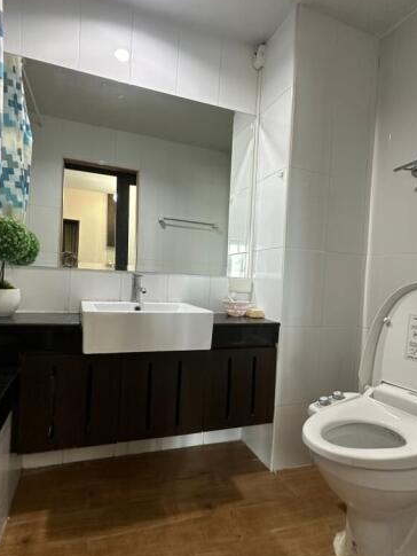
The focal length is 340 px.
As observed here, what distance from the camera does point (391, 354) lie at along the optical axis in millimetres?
1445

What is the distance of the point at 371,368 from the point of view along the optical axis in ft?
4.96

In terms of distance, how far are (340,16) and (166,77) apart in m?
0.94

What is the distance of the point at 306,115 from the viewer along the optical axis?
176cm

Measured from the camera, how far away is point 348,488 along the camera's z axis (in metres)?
1.07

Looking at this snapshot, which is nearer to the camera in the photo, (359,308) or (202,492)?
(202,492)

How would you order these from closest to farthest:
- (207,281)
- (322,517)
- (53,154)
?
(322,517)
(53,154)
(207,281)

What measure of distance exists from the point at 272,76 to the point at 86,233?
1343mm

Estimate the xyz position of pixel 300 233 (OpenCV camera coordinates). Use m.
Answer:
(0.47, -0.23, 1.77)

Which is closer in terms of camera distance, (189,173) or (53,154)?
(53,154)

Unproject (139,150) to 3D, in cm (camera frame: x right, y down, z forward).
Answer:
(-39, -71, 188)

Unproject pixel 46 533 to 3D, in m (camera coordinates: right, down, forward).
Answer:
(-0.61, 0.95, 1.21)

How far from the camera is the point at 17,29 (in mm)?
1559

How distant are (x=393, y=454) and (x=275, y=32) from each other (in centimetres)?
208

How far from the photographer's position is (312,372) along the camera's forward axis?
1.81 metres

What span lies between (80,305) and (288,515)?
1.33 metres

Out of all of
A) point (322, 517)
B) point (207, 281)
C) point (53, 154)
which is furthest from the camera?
point (207, 281)

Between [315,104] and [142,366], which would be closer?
[142,366]

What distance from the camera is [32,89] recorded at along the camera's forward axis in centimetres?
164

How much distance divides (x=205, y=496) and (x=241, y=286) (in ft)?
3.48

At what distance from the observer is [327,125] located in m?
1.81

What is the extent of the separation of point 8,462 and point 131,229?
1.20 m

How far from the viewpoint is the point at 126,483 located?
1.54 meters
